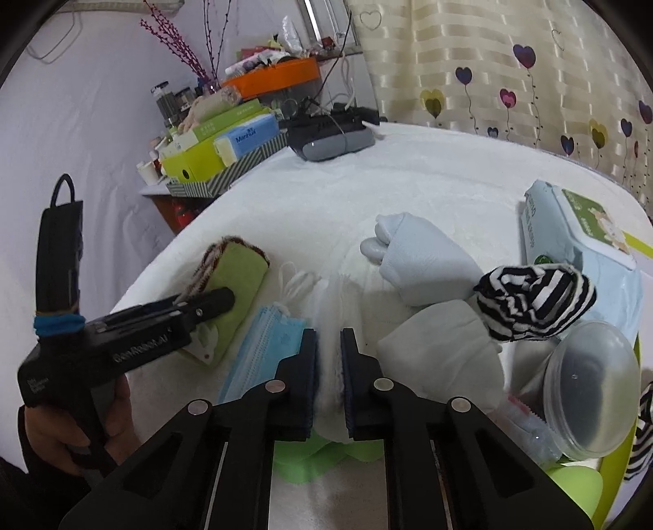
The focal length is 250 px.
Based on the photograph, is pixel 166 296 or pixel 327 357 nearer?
pixel 327 357

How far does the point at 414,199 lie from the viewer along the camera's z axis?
0.254 m

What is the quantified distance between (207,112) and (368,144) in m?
0.432

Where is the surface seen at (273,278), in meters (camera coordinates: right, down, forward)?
(-0.046, 0.005, 0.224)

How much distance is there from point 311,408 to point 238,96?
28.02 inches

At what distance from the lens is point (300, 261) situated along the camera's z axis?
230 mm

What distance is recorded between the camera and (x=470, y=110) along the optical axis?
420 millimetres

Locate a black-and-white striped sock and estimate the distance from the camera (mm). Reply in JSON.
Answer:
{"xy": [535, 302], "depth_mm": 87}

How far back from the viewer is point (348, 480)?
10.3 centimetres

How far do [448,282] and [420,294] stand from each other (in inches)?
0.79

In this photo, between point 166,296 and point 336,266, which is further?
point 166,296

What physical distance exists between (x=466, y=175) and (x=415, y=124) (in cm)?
32.7

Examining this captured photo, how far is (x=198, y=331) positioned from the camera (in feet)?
0.526

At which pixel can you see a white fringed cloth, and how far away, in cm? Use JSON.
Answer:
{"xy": [329, 310], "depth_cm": 13.1}

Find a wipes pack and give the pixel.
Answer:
[584, 232]

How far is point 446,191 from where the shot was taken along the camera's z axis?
0.252 meters

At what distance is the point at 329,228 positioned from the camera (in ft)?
0.832

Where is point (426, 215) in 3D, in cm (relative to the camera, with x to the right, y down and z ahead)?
(10.2, -5.8, 23.3)

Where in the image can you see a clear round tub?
(588, 391)

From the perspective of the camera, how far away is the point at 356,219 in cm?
25.2

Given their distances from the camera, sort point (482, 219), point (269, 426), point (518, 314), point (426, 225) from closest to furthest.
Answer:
1. point (269, 426)
2. point (518, 314)
3. point (426, 225)
4. point (482, 219)
